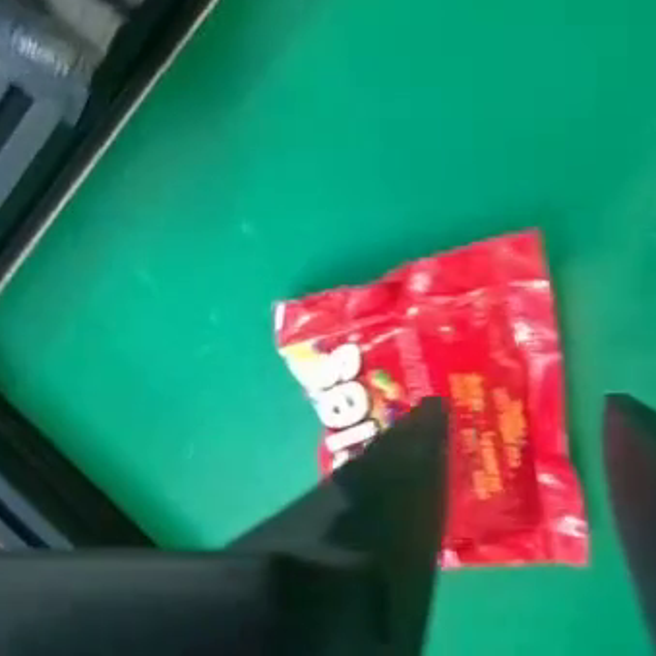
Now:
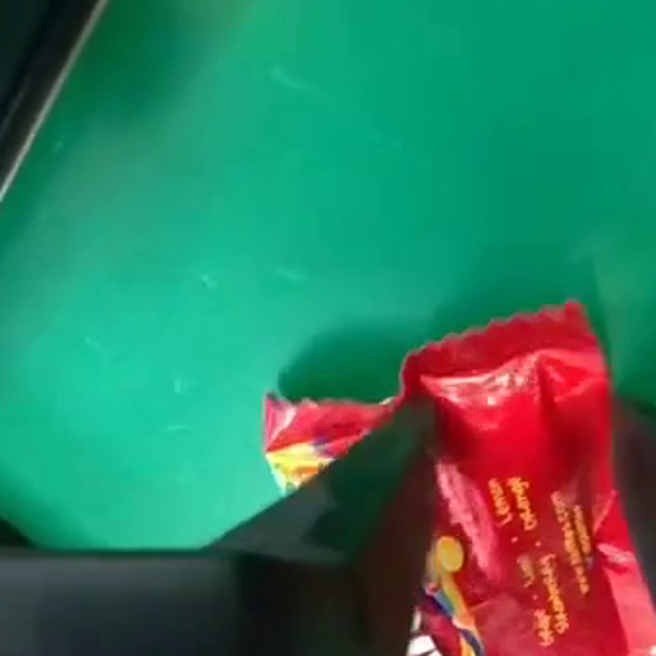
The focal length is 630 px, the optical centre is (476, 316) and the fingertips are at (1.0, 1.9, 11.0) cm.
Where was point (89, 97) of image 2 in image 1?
[177, 92]
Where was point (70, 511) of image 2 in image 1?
[107, 422]
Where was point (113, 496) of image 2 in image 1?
[146, 407]
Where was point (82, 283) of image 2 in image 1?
[145, 228]
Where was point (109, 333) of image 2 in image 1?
[162, 269]
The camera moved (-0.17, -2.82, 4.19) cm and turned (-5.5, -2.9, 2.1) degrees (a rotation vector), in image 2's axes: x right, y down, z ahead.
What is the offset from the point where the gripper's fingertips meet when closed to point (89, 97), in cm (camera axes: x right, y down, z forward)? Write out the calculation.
Match in image 1: (177, 92)
Lens distortion: small
Without the rotation = (177, 92) rotated by (5.5, 2.9, -2.1) degrees = (195, 38)
Disparity in x = 195 − 89 = 106 px
Pixels from centre = 195 − 476 = -281 px
Depth = (focal length × move right − pixels from centre × move ahead) / disparity = (630 × (-0.17) − (-281) × 4.19) / 106 = (-107.1 − (-1177.39)) / 106 = 1070.29 / 106 = 10.1 cm
Right of the camera = (x − centre x) × depth / focal length = (89 − 476) × 10.1 / 630 = -6.2 cm
Down from the camera = (y − centre y) × depth / focal length = (97 − 316) × 10.1 / 630 = -3.5 cm
Offset = (right, down, depth) − fingertips = (-6.2, -3.5, 10.1) − (1.0, 1.9, 11.0) = (-7.2, -5.4, -0.9) cm
Would closing now pinch that exact spot? no
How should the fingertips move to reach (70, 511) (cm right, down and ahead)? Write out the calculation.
Match in image 1: (107, 422)
Lens distortion: small
Without the rotation = (107, 422) rotated by (5.5, 2.9, -2.1) degrees = (156, 371)
Disparity in y = 371 − 511 = -140 px
Pixels from centre = 371 − 316 = 55 px
Depth = (focal length × move down − pixels from centre × move ahead) / disparity = (630 × (-2.82) − 55 × 4.19) / (-140) = (-1776.6 − 230.45) / (-140) = -2007.05 / (-140) = 14.3 cm
Right of the camera = (x − centre x) × depth / focal length = (70 − 476) × 14.3 / 630 = -9.2 cm
Down from the camera = (y − centre y) × depth / focal length = (511 − 316) × 14.3 / 630 = 4.4 cm
Offset = (right, down, depth) − fingertips = (-9.2, 4.4, 14.3) − (1.0, 1.9, 11.0) = (-10.2, 2.5, 3.3) cm
Would closing now pinch that exact spot? no
